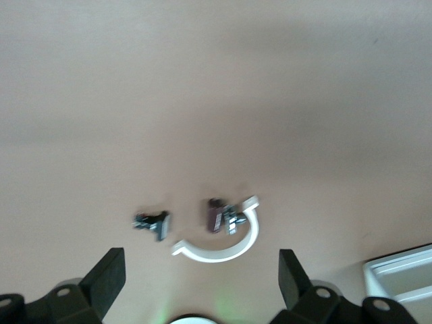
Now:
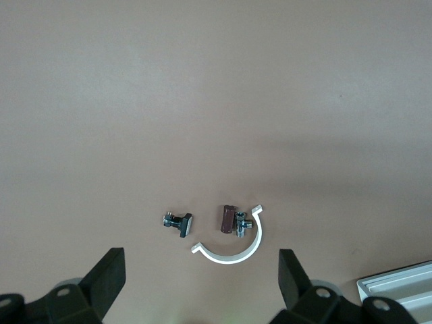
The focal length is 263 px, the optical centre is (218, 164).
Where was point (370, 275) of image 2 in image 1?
[381, 256]
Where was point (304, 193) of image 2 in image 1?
[310, 178]
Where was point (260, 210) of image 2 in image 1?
[255, 205]
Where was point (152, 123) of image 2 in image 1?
[94, 102]
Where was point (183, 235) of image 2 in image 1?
[162, 238]
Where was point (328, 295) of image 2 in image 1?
on the gripper
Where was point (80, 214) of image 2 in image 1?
[27, 222]
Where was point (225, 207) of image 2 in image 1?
[210, 203]
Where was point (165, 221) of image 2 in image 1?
[137, 223]
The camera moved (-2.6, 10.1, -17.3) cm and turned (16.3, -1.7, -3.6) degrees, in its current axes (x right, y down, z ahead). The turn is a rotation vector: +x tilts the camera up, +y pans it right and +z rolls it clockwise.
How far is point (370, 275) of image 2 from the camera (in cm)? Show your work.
Match in image 1: (381, 256)
Lens distortion: small
Corrected for the turn = (381, 256) rotated by (-16.3, 1.7, 3.6) degrees = (411, 369)
Disparity in y = 369 - 275 = 94 px
Pixels from centre = 369 - 164 = 205 px
Depth = (focal length * move down - pixels from centre * move ahead) / disparity = (263 * 10.1 - 205 * (-17.3)) / 94 = (2656.3 - (-3546.5)) / 94 = 6202.8 / 94 = 66.0 cm
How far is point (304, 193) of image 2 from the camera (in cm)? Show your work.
Match in image 1: (310, 178)
Lens distortion: small
Corrected for the turn = (310, 178) rotated by (-16.3, 1.7, 3.6) degrees = (321, 264)
Disparity in y = 264 - 193 = 71 px
Pixels from centre = 264 - 164 = 100 px
Depth = (focal length * move down - pixels from centre * move ahead) / disparity = (263 * 10.1 - 100 * (-17.3)) / 71 = (2656.3 - (-1730)) / 71 = 4386.3 / 71 = 61.8 cm
